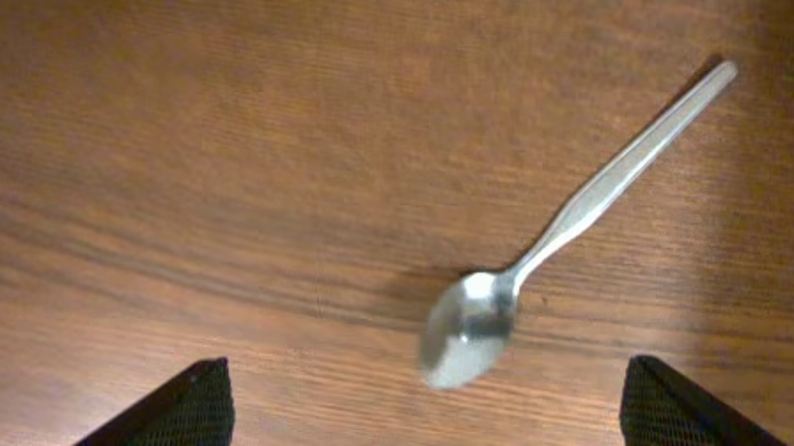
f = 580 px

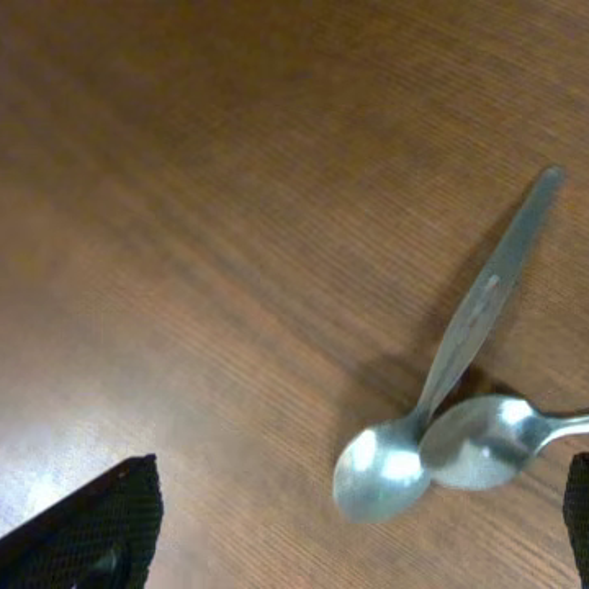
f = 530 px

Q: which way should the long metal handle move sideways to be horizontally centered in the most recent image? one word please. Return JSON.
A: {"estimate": "left"}
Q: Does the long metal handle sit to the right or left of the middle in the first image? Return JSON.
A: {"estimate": "right"}
